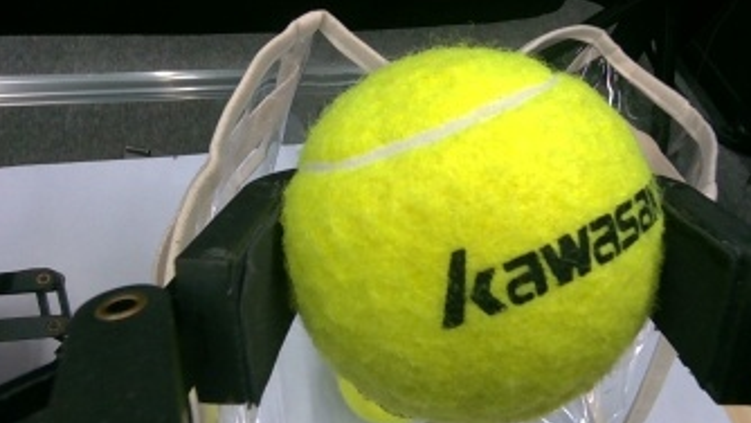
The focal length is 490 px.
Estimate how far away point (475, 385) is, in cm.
7.1
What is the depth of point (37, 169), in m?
0.355
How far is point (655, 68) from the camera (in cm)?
140.5
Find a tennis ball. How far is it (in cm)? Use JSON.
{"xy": [473, 223], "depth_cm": 6.6}
